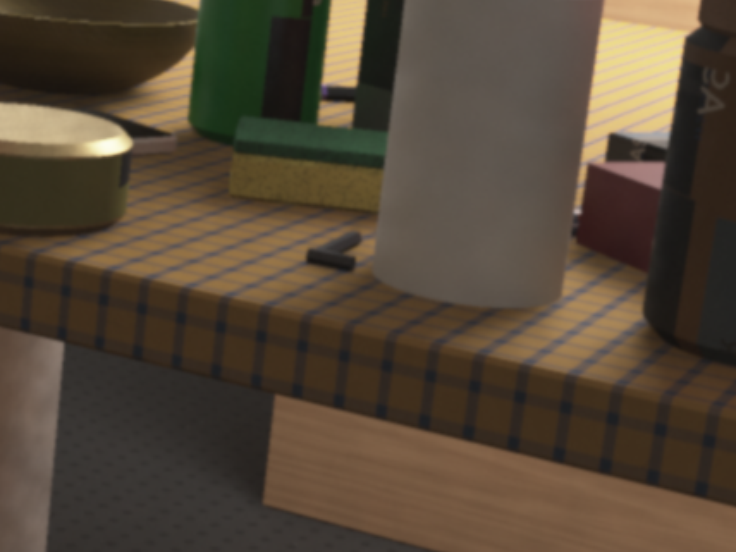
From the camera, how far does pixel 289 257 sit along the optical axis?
777 mm

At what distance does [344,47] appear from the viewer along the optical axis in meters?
1.362

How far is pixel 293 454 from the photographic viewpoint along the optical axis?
88.80 inches

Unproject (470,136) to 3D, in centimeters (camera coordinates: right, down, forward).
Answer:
(3.5, -4.8, 72.6)

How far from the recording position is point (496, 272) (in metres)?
0.737

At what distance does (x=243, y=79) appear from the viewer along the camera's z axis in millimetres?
966

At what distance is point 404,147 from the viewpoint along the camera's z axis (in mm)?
742

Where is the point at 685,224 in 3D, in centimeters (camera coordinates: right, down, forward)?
(10.5, -1.7, 70.2)

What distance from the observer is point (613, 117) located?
119.9cm

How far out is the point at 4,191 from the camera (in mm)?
750

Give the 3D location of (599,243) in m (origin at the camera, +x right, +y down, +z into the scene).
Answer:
(0.092, -0.013, 0.846)

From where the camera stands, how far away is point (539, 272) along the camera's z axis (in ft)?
2.444
